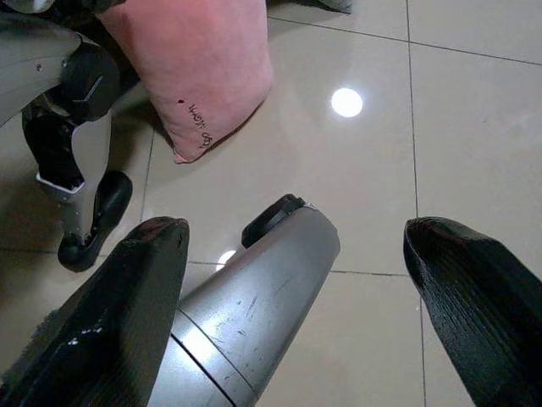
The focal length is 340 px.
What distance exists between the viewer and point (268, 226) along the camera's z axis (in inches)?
11.96

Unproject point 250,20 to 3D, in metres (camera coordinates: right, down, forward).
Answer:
(-0.027, -0.270, 0.517)

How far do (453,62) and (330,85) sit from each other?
0.334m

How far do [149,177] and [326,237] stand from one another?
0.486m

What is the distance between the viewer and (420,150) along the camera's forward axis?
0.777m

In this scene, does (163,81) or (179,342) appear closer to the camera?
(179,342)

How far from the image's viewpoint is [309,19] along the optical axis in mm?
817

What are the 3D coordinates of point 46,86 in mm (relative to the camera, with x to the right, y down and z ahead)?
(-216, -111, 335)

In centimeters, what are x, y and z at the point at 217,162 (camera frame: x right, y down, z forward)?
(-10.3, -7.6, 69.4)

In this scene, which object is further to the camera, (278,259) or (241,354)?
(278,259)

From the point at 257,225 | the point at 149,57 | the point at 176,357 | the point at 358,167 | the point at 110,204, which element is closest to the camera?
the point at 176,357

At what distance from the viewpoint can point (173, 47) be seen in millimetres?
455

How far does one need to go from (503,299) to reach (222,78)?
1.744 feet

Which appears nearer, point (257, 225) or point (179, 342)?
point (179, 342)

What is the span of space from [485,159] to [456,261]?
872 millimetres

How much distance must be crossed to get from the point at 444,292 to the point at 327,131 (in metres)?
0.693

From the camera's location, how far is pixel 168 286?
0.084 metres

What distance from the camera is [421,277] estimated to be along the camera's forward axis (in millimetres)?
94

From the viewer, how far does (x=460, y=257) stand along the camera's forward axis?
75 mm

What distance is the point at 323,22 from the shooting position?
32.34 inches

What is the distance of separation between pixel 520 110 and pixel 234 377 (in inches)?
39.00

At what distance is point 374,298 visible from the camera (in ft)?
2.214

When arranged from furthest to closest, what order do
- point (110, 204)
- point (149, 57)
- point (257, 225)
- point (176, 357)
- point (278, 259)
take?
point (110, 204) → point (149, 57) → point (257, 225) → point (278, 259) → point (176, 357)
